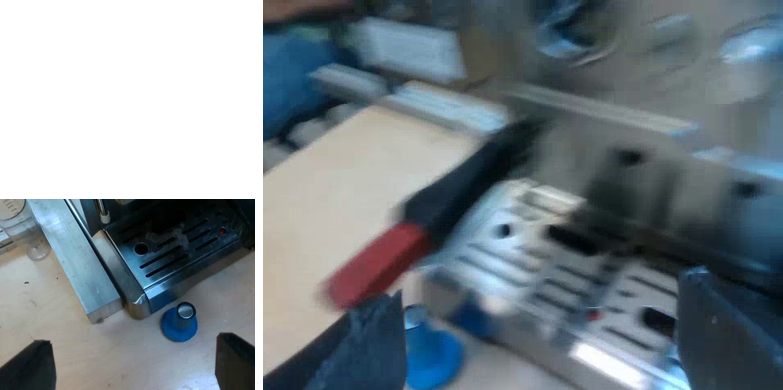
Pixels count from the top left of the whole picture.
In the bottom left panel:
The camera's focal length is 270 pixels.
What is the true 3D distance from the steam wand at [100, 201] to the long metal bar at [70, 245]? 8.7 centimeters.
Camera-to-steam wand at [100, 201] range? 33.9 centimeters.
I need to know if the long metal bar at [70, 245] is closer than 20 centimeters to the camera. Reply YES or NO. NO.
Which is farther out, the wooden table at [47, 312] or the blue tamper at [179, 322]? The wooden table.
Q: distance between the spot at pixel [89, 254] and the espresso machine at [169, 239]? 11.5 centimeters.
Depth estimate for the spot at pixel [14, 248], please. 45.8 centimeters.
